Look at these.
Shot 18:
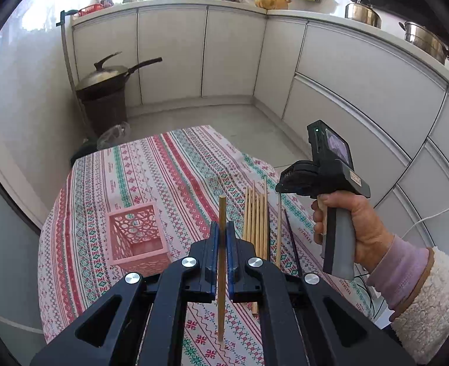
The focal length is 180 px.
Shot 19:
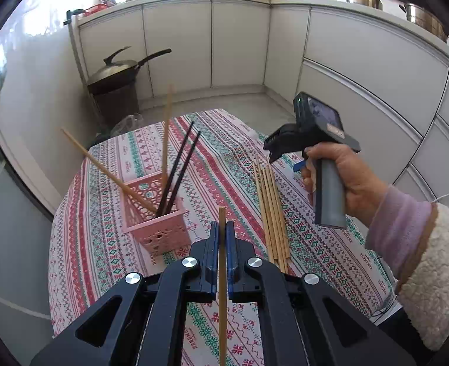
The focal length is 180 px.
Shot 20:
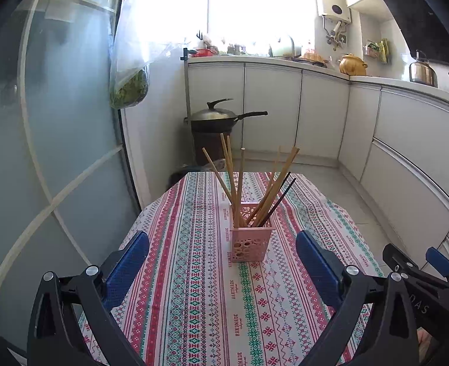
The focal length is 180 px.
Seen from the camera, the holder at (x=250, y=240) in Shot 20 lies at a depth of 0.313 m.
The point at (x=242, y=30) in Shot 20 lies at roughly 1.344 m from the camera.
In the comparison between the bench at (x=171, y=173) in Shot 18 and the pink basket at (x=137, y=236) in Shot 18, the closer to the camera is the pink basket.
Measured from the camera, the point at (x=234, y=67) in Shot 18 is 1.059 m away.
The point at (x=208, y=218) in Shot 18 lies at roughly 0.342 m from the camera.
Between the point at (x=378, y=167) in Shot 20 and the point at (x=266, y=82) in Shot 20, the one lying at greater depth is the point at (x=266, y=82) in Shot 20.
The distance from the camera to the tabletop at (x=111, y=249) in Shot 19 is 0.256 m.
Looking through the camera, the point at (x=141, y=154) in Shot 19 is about 0.404 m away.
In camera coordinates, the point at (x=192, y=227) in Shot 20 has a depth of 0.433 m.
